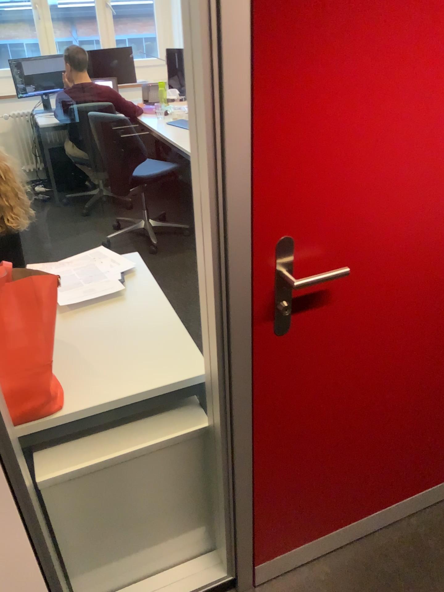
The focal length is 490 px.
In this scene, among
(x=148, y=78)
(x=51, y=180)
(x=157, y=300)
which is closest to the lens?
(x=157, y=300)

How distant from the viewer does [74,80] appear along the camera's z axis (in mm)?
3949

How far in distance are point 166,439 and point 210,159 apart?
0.73 m

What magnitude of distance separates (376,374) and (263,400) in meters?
0.33

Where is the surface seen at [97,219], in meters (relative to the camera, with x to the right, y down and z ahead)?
(-1.06, -0.60, 4.18)

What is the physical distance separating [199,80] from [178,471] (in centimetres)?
97

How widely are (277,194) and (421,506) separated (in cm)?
132

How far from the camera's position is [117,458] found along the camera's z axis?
1.19 meters

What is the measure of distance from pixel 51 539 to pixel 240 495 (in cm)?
49

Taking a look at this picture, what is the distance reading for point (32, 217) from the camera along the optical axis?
4.01 m

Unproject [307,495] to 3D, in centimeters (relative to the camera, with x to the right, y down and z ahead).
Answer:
(25, 59, 140)

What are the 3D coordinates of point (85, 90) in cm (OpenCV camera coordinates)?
(-109, -160, 393)

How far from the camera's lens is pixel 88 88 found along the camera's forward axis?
3.93m

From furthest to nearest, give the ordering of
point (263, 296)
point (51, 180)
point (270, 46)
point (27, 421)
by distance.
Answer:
1. point (51, 180)
2. point (27, 421)
3. point (263, 296)
4. point (270, 46)

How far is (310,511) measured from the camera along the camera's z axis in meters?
1.45

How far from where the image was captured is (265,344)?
1081 mm

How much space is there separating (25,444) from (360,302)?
2.72 feet

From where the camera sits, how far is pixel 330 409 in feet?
4.16

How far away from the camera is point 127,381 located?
123 cm

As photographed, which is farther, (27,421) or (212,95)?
(27,421)

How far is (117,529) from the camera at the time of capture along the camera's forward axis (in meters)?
1.31

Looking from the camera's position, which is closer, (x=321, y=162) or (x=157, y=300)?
(x=321, y=162)

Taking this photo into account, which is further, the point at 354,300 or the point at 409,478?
the point at 409,478
